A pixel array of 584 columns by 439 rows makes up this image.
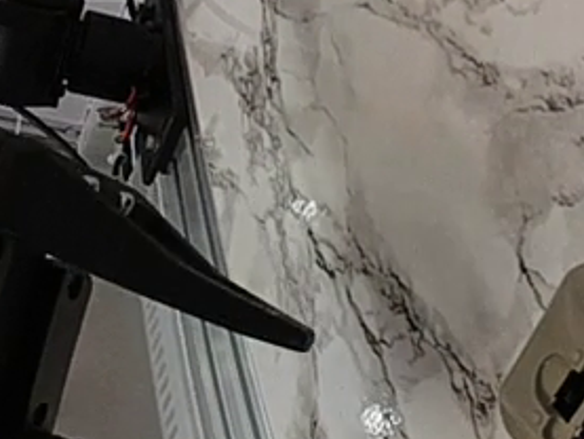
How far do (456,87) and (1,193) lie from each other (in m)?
0.139

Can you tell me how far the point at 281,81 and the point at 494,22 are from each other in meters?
0.147

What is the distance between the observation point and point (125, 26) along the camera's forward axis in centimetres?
51.2

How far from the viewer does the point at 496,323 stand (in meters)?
0.192

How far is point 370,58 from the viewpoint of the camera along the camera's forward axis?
10.65 inches

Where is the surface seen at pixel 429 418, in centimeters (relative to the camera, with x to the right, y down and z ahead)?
(4.0, 6.1, 21.2)

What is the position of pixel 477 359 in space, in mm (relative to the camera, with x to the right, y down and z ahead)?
(51, 40, 196)

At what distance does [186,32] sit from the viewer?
0.503 meters

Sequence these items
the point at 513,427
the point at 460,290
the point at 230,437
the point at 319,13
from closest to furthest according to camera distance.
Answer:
the point at 513,427, the point at 460,290, the point at 319,13, the point at 230,437

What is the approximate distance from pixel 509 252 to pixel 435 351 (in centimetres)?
4.1

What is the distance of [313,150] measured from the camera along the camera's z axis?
0.302 m

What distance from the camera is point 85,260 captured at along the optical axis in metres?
0.156

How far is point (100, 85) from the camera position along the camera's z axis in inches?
20.04

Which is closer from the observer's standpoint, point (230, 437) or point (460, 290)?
point (460, 290)

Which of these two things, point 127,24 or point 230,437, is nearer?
point 230,437

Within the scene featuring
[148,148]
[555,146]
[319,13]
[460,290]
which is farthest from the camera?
[148,148]

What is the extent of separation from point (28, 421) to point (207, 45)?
0.308m

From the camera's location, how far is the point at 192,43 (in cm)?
48.0

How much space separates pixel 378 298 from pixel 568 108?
3.82 inches

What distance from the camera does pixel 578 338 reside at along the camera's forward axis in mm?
139

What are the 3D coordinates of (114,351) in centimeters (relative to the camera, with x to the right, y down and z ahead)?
(-13.7, 10.1, 54.6)

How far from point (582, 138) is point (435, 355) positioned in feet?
0.263
